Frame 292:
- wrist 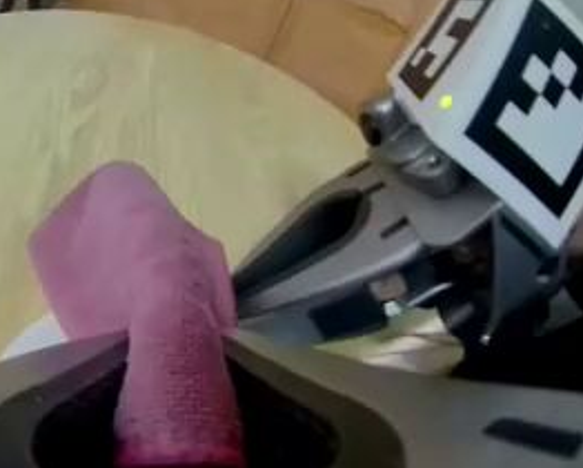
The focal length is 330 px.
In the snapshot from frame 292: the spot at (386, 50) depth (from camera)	809 mm
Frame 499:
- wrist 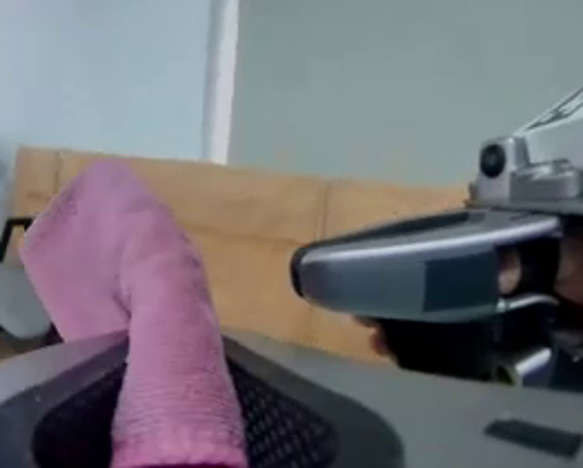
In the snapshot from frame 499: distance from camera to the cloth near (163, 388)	72 mm
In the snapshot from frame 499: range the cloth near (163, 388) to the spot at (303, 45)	1295 mm
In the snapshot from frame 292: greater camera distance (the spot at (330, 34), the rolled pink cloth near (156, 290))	the spot at (330, 34)
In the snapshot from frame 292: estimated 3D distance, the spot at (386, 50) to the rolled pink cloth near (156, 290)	907 mm
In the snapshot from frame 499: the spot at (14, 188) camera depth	1345 mm
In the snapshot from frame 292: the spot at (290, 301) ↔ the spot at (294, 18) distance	872 mm
